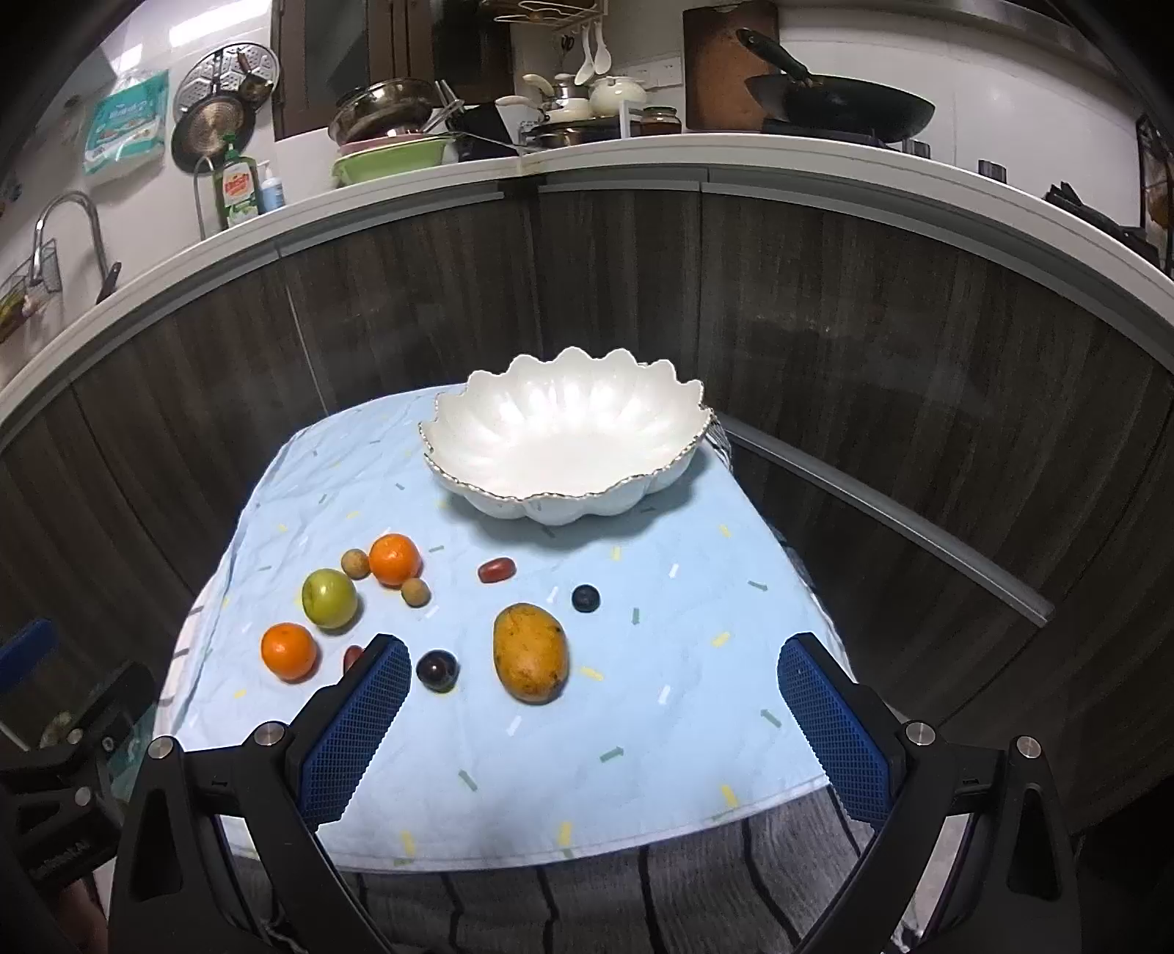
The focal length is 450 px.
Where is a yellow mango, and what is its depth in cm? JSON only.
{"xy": [530, 652], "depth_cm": 26.6}
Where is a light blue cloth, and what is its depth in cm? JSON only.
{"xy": [646, 734], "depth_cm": 24.7}
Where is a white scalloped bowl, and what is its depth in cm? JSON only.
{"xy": [566, 448], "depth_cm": 49.0}
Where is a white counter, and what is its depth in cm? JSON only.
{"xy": [588, 158], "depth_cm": 51.4}
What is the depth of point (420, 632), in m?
0.318
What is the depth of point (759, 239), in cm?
43.3
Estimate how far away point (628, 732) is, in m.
0.250
